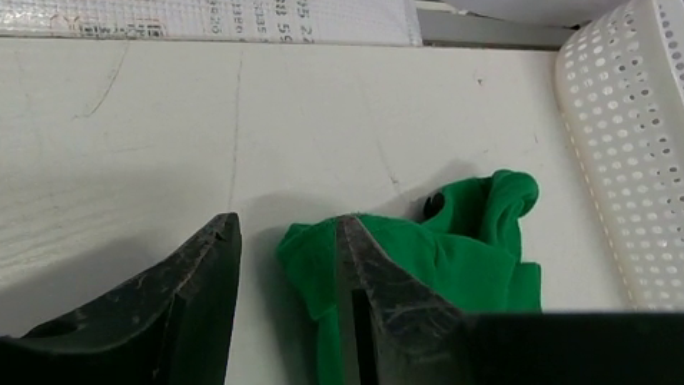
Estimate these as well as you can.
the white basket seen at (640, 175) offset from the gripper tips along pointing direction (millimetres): 180
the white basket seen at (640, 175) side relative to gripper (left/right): right
